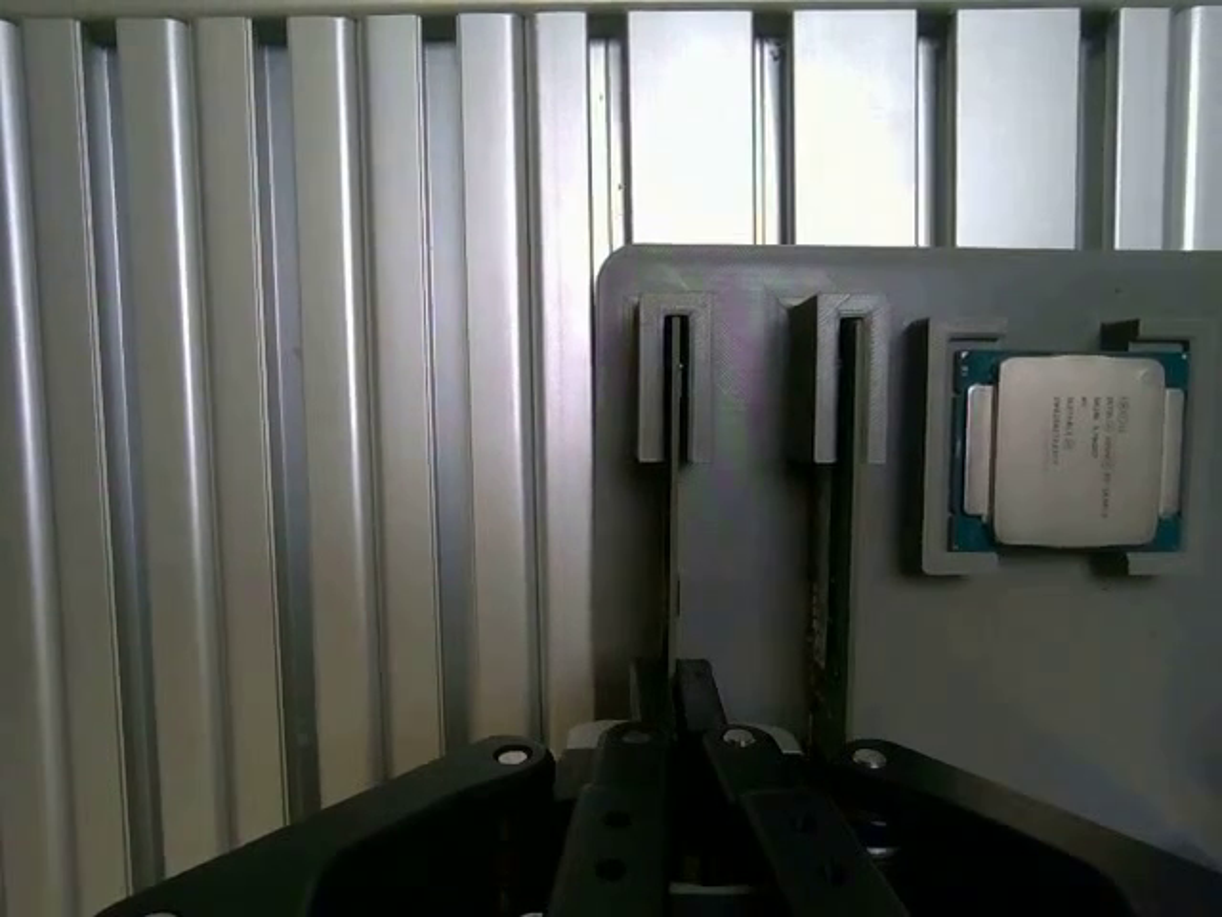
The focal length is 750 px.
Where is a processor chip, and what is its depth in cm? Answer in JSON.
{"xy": [1066, 453], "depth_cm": 16.6}
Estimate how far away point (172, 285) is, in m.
0.179
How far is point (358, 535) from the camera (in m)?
0.183
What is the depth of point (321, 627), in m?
0.184
